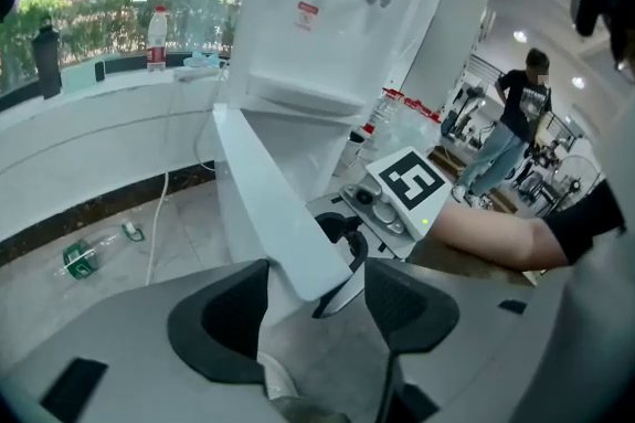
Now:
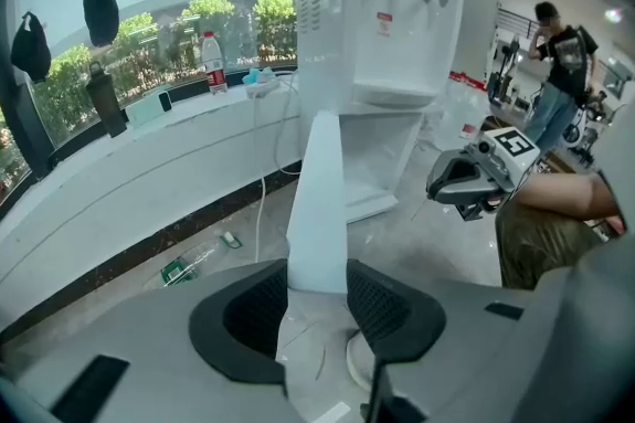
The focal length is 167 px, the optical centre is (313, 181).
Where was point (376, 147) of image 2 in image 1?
[301, 156]
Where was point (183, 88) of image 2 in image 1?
[124, 61]
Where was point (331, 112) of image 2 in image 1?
[230, 105]
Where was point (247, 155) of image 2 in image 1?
[164, 141]
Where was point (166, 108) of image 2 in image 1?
[98, 78]
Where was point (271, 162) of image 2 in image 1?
[190, 154]
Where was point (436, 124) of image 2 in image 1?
[382, 145]
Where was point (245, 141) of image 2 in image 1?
[163, 127]
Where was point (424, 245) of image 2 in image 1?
hidden
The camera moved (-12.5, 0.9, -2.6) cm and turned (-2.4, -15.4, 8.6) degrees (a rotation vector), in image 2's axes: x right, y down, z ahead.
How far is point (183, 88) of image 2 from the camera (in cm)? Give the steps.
Match in image 1: (124, 61)
Lens distortion: too large to triangulate
Estimated depth ≈ 48.5 cm
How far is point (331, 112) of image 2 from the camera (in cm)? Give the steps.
Match in image 1: (230, 105)
Lens distortion: too large to triangulate
Estimated depth ≈ 30.8 cm
